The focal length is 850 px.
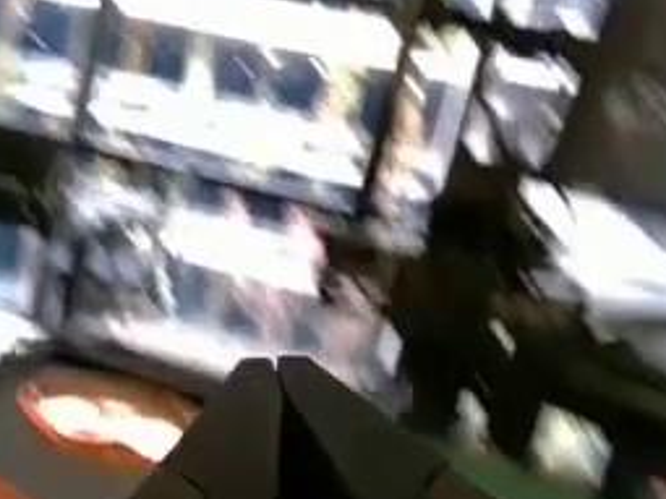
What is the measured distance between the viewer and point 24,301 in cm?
336.7

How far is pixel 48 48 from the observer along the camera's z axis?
10.652ft

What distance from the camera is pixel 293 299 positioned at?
10.885 ft

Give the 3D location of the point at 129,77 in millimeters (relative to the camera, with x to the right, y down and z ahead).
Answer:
(-807, -680, 3251)

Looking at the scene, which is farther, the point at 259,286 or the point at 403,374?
the point at 259,286

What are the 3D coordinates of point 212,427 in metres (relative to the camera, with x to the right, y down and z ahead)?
(-0.012, 0.017, 0.082)

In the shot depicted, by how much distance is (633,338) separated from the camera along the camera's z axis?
115.8 cm

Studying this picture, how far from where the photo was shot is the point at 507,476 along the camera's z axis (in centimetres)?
76.9

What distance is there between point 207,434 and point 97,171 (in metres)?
3.369

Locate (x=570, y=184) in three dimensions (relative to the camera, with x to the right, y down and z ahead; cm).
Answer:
(26.9, -7.6, 104.3)

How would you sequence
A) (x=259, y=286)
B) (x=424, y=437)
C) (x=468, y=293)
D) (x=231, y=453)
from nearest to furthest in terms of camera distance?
1. (x=231, y=453)
2. (x=468, y=293)
3. (x=424, y=437)
4. (x=259, y=286)

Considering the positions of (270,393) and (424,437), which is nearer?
(270,393)

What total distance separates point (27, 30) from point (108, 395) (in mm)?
2892

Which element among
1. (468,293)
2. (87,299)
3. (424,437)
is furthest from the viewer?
(87,299)

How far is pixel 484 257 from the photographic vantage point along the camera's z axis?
2.067 ft

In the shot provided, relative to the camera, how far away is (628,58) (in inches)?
41.12

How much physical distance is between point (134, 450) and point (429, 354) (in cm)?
27.5

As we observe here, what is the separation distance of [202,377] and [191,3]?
263.7 cm

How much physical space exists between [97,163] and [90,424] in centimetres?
278.8

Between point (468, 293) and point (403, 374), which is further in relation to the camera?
point (403, 374)

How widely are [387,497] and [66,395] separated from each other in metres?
0.683

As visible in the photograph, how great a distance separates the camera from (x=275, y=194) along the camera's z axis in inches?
129.19

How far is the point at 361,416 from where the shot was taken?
88mm
